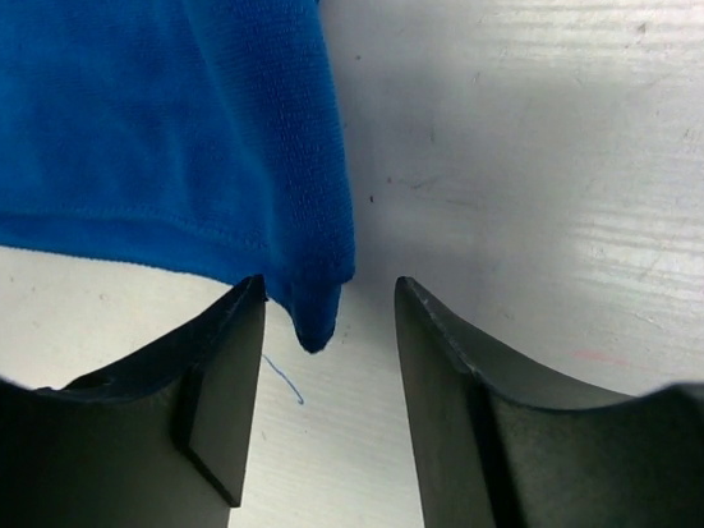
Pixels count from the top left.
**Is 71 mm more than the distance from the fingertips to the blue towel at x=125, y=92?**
No.

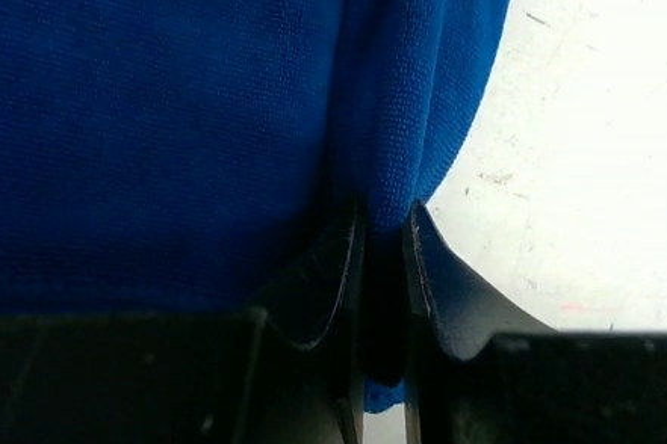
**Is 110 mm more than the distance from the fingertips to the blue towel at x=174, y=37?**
Yes.

